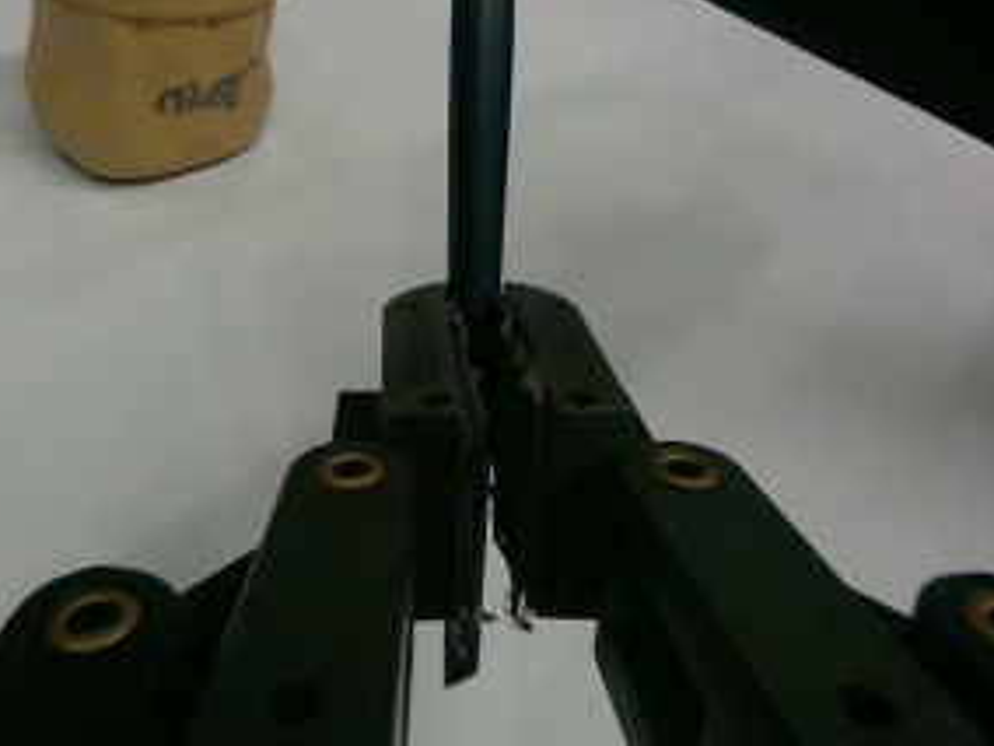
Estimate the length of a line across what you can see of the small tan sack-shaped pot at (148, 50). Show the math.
Real size ≈ 7.4 cm
Opposite edges: (29, 42), (267, 42)
Apparent size = 267 − 29 = 238 px
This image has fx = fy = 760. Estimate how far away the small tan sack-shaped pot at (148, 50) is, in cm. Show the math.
Depth = focal length × real size / apparent size = 760 × 7.4 / 238 = 23.6 cm
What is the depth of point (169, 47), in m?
0.229
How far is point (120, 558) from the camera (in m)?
0.171
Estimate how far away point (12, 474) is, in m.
0.178
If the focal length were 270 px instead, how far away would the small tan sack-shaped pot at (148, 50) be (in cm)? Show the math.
Depth = focal length × real size / apparent size = 270 × 7.4 / 238 = 8.4 cm
